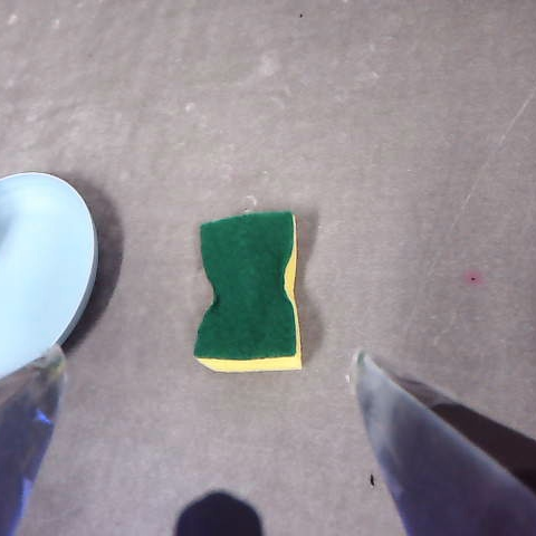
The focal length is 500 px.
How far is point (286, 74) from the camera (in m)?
0.422
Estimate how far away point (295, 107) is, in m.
0.404
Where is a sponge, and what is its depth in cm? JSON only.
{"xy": [248, 332], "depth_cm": 31.1}
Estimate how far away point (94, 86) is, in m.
0.512
